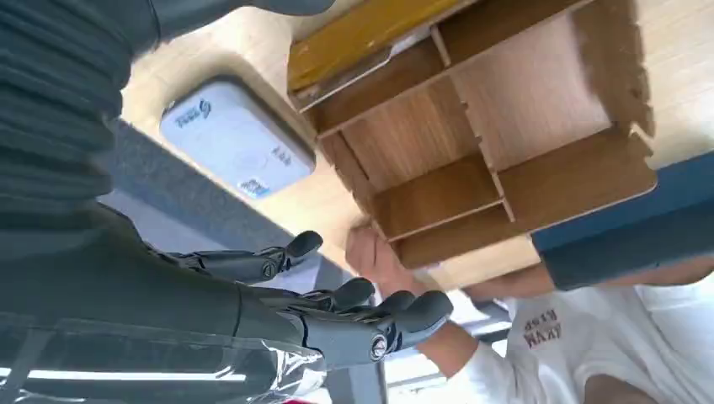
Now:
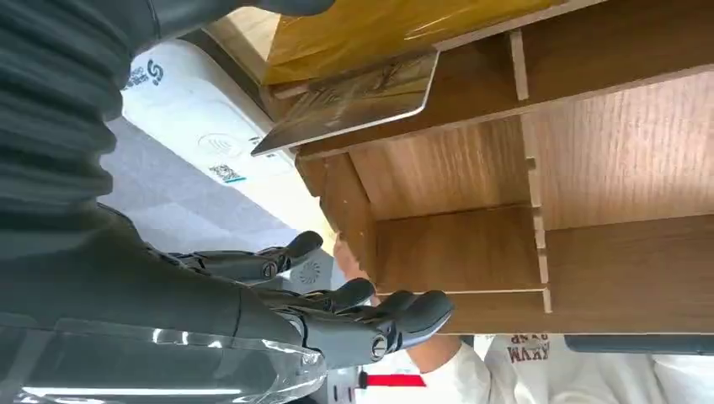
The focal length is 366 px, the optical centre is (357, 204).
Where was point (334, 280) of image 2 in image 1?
hidden
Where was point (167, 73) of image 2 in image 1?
[213, 107]
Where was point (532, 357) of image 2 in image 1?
[547, 337]
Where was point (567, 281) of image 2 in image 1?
[521, 198]
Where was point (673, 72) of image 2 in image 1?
[520, 31]
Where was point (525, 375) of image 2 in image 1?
[545, 357]
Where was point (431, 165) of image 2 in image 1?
[406, 137]
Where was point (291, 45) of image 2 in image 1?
[301, 67]
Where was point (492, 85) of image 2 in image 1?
[429, 64]
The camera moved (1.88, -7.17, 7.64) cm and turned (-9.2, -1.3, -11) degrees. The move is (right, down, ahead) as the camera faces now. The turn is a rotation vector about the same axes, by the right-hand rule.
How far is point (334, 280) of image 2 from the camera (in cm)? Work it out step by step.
Same point in image 1: hidden, so can't triangulate
Depth by eye ≈ 148.2 cm
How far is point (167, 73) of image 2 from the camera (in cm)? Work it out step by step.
Same point in image 1: (213, 107)
Lens distortion: small
Corrected for the turn = (213, 107) rotated by (9.2, 1.3, 11) degrees = (242, 15)
Parallax in x = 242 - 167 = 75 px
Pixels from centre = 242 - 357 = -115 px
Depth = (focal length · move right - pixels from centre · move ahead) / parallax = (366 · 1.88 - (-115) · 7.64) / 75 = (688.08 - (-878.6)) / 75 = 1566.68 / 75 = 20.9 cm
